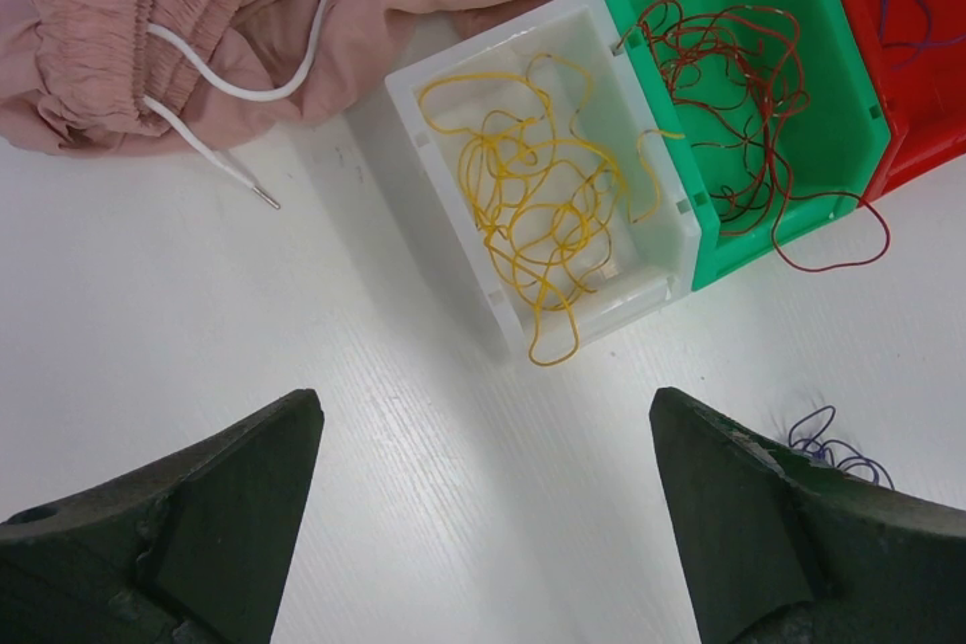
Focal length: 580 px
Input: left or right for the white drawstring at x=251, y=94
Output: I'm going with left.
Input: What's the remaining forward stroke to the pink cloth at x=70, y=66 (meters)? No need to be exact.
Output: The pink cloth at x=70, y=66 is 0.19 meters ahead.
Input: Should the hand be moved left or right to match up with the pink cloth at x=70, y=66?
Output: Easy: left.
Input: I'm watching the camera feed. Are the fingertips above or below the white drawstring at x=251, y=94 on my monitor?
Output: The fingertips appear below the white drawstring at x=251, y=94 in the image.
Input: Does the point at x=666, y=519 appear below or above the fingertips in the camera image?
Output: The point at x=666, y=519 appears below the fingertips in the camera image.
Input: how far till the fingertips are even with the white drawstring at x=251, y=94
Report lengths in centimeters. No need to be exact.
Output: 21 centimeters along the approach axis.
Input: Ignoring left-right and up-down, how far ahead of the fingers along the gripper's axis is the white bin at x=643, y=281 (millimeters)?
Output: The white bin at x=643, y=281 is 161 millimeters ahead.
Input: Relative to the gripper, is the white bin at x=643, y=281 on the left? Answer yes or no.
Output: No.
